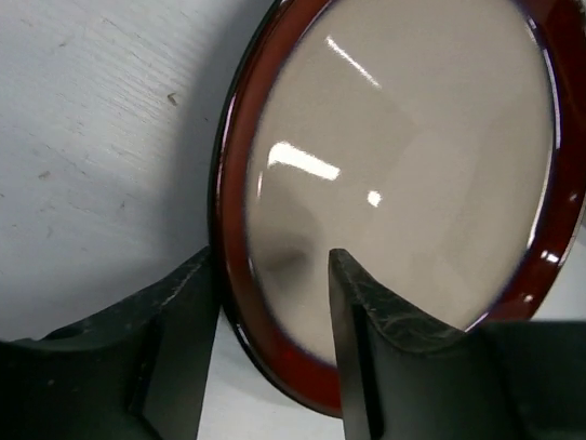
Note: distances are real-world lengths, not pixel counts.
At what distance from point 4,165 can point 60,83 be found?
0.088ft

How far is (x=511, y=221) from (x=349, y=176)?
11.2cm

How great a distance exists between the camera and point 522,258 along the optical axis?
225 mm

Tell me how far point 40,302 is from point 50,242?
0.74 inches

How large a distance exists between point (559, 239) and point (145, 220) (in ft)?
0.676

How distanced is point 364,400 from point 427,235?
0.421 ft

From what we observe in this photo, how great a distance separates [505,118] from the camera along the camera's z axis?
0.197m

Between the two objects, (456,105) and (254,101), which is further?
(456,105)

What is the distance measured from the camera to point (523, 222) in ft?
0.730

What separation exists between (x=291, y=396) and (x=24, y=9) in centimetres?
15.0

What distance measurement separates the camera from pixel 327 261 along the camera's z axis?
0.169 metres

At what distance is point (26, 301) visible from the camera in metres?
0.125

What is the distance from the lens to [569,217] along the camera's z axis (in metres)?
0.220

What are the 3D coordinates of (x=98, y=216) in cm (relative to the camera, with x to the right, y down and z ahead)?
(-5.9, -0.1, 12.9)

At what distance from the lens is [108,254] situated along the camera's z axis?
133mm

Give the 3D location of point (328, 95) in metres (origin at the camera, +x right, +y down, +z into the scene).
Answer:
(0.012, -0.044, 0.149)

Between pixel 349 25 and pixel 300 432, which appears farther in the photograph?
pixel 300 432

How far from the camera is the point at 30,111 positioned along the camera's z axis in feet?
0.371

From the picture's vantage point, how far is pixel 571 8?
176 mm

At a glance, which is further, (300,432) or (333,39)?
(300,432)

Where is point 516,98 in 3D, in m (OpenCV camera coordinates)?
(0.104, -0.057, 0.196)

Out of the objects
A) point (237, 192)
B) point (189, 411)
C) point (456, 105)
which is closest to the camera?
point (189, 411)

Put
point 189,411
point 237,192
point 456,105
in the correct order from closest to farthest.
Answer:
point 189,411, point 237,192, point 456,105
